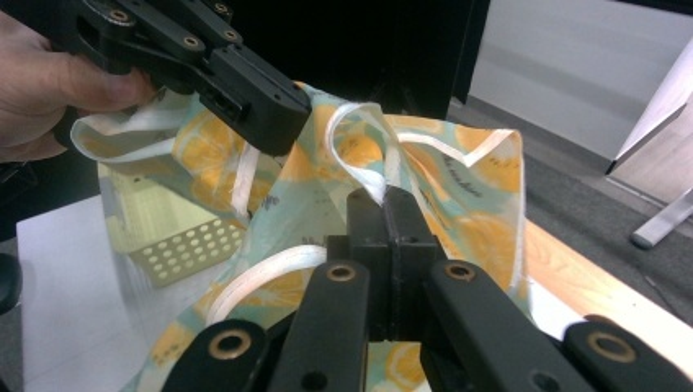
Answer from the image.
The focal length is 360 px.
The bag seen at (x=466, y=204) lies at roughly 15.4cm from the camera.
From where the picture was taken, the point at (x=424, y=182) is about 15.7cm away.
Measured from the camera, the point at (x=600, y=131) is 147.0cm away.
